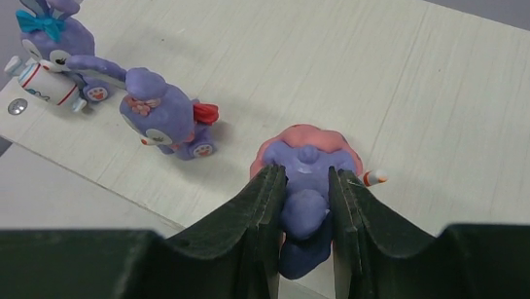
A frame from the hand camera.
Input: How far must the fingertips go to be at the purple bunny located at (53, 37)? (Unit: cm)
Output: around 14.9 cm
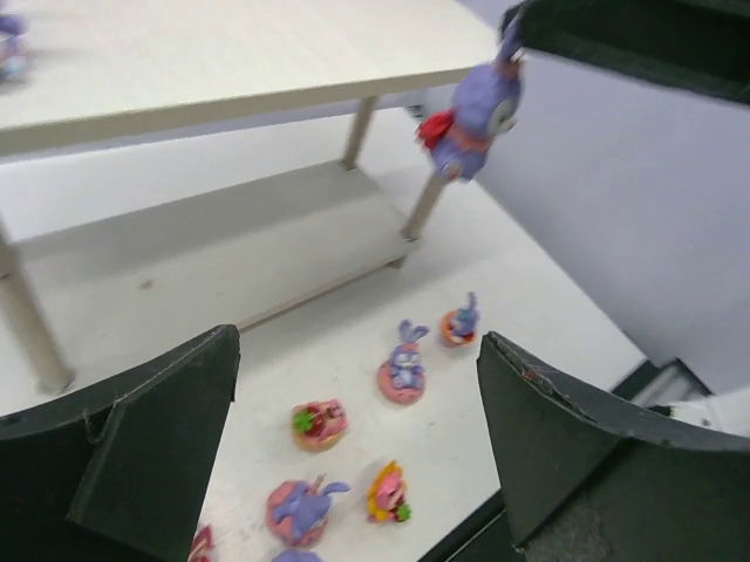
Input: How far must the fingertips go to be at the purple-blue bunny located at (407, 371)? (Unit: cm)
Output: around 43.6 cm
